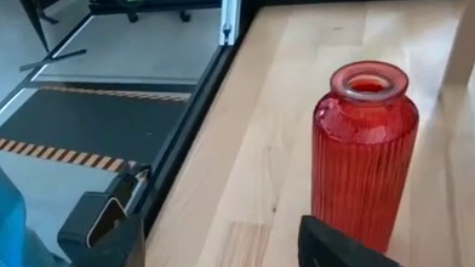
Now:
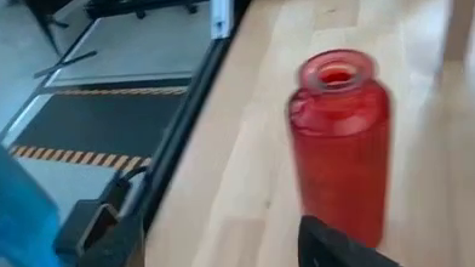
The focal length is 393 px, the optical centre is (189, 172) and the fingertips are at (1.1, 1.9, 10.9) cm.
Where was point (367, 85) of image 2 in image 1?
[397, 97]
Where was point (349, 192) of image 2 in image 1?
[364, 200]
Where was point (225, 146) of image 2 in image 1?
[231, 151]
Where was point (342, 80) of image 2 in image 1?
[373, 90]
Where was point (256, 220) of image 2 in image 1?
[261, 224]
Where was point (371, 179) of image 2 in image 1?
[387, 188]
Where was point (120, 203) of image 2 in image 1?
[127, 198]
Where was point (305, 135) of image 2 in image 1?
[330, 140]
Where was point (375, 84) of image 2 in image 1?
[404, 97]
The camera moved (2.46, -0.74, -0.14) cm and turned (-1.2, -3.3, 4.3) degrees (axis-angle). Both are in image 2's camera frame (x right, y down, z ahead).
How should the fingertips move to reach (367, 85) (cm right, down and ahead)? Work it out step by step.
Match in image 1: (397, 97)
Lens distortion: small
Corrected for the turn = (397, 97) rotated by (1.2, 3.3, -4.3) degrees = (421, 69)
Disparity in x = 421 - 367 = 54 px
Pixels from centre = 421 - 189 = 232 px
Depth = (focal length * move right - pixels from centre * move ahead) / disparity = (393 * 2.46 - 232 * (-0.14)) / 54 = (966.78 - (-32.48)) / 54 = 999.26 / 54 = 18.5 cm
Right of the camera = (x - centre x) * depth / focal length = (367 - 189) * 18.5 / 393 = 8.4 cm
Down from the camera = (y - centre y) * depth / focal length = (85 - 172) * 18.5 / 393 = -4.1 cm
Offset = (right, down, depth) - fingertips = (8.4, -4.1, 18.5) - (1.1, 1.9, 10.9) = (7.3, -6.0, 7.6) cm
Between the fingers? no
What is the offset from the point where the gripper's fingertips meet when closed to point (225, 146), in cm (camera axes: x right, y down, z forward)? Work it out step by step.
Match in image 1: (231, 151)
Lens distortion: small
Corrected for the turn = (231, 151) rotated by (1.2, 3.3, -4.3) degrees = (252, 139)
Disparity in x = 252 - 225 = 27 px
Pixels from centre = 252 - 189 = 63 px
Depth = (focal length * move right - pixels from centre * move ahead) / disparity = (393 * 2.46 - 63 * (-0.14)) / 27 = (966.78 - (-8.82)) / 27 = 975.6 / 27 = 36.1 cm
Right of the camera = (x - centre x) * depth / focal length = (225 - 189) * 36.1 / 393 = 3.3 cm
Down from the camera = (y - centre y) * depth / focal length = (146 - 172) * 36.1 / 393 = -2.4 cm
Offset = (right, down, depth) - fingertips = (3.3, -2.4, 36.1) - (1.1, 1.9, 10.9) = (2.2, -4.3, 25.2) cm
Between the fingers? no
